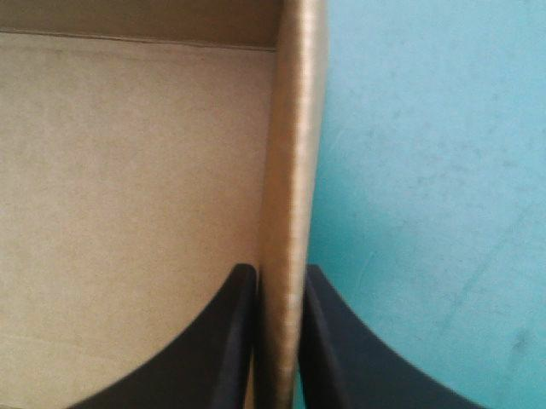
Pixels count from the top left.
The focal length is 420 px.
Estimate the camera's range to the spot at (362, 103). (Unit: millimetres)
181 mm
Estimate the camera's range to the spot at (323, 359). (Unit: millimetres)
76 mm
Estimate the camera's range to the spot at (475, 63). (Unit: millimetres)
176 mm
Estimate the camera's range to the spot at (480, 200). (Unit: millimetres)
178 mm
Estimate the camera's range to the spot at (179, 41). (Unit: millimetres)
177 mm
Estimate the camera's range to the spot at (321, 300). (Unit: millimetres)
96 mm
